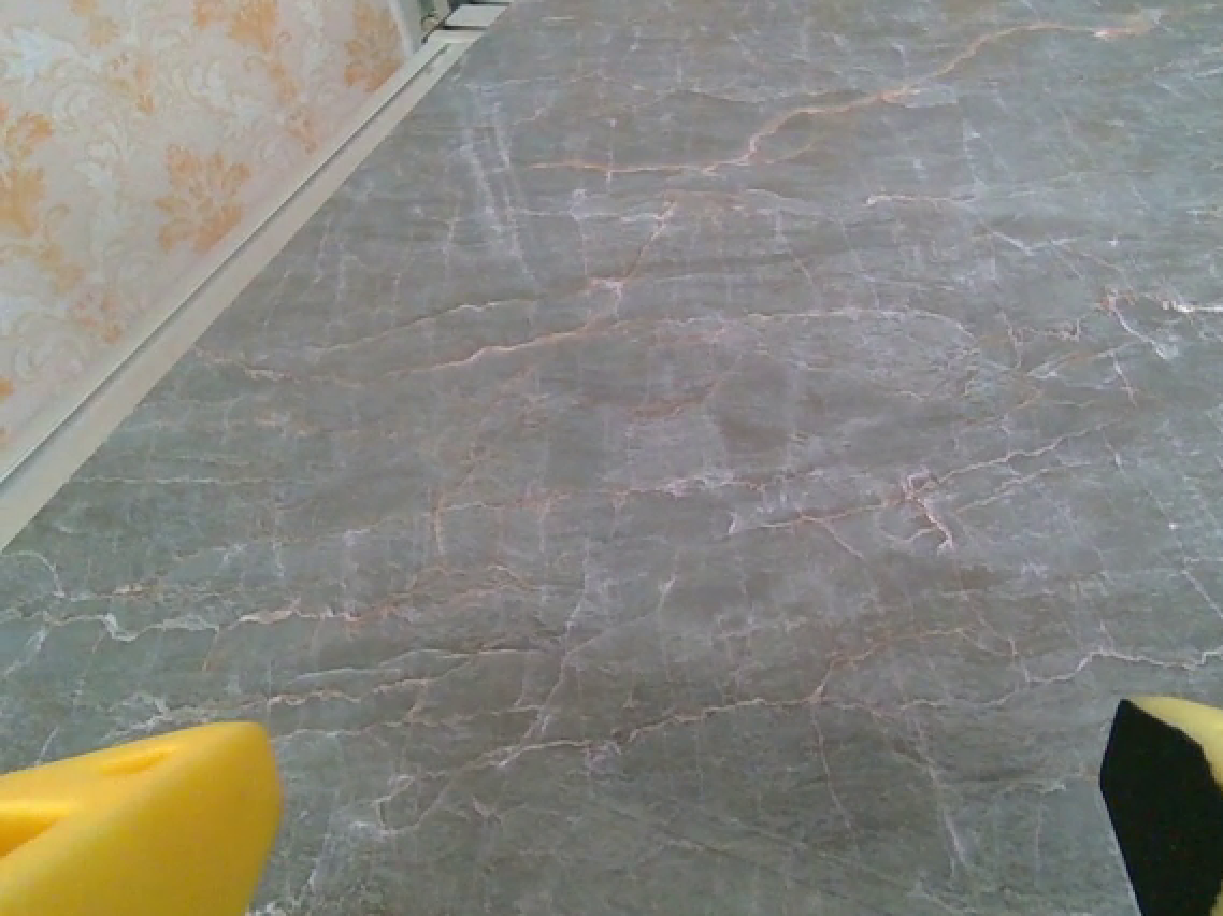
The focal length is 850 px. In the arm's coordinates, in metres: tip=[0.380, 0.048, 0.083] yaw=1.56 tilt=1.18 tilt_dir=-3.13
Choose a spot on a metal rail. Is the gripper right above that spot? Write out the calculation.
Metal rail: pixel (239, 280)
Going straight down, the gripper lands at: (716, 906)
Gap right in the image ≈ -0.156 m
Gap up in the image ≈ 0.187 m
Image right, in the arm's axes = (cos(yaw), sin(yaw)) = (cos(1.56), sin(1.56)) = (0.011, 1.000)
Image up, in the arm's axes = (-sin(yaw), cos(yaw)) = (-1.000, 0.011)
Move = gap right * image right + gap up * image up = -0.156 * (0.011, 1.000) + 0.187 * (-1.000, 0.011) = (-0.189, -0.154) m
Target = tip + move = (0.380, 0.048) + (-0.189, -0.154) = (0.191, -0.106) m
Length of the move = sqrt((-0.189)^2 + (-0.154)^2) = 0.244 m
Lined up (within 0.02 m)? 0.244 >= 0.02, so no
